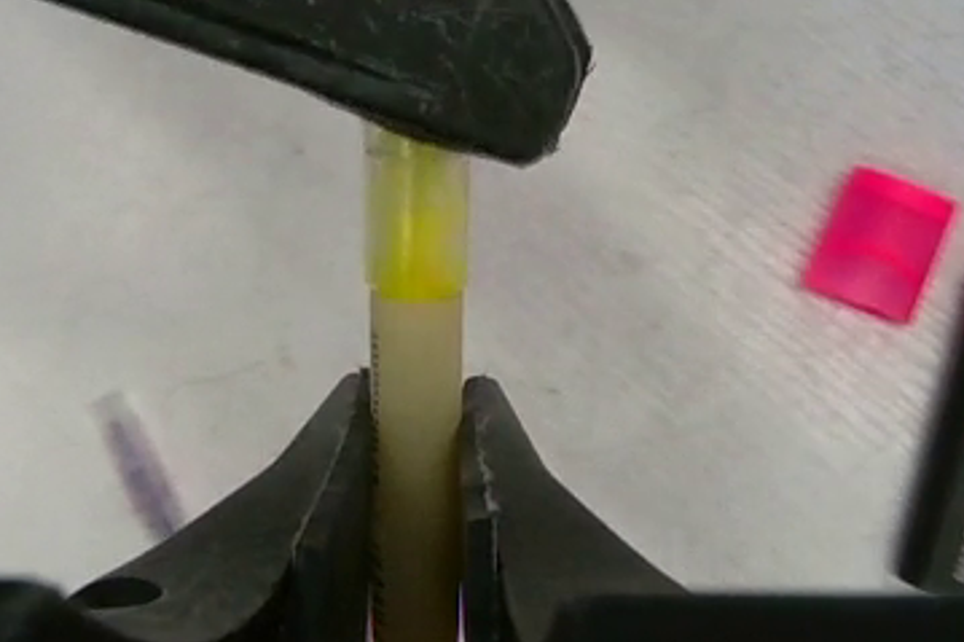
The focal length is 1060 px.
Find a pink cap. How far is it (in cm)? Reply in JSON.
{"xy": [879, 243], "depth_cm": 24.0}
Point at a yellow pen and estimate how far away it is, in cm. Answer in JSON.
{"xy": [414, 541], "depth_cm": 12.5}
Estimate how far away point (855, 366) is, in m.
0.252
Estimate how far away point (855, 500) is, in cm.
24.9
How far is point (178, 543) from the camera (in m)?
0.089
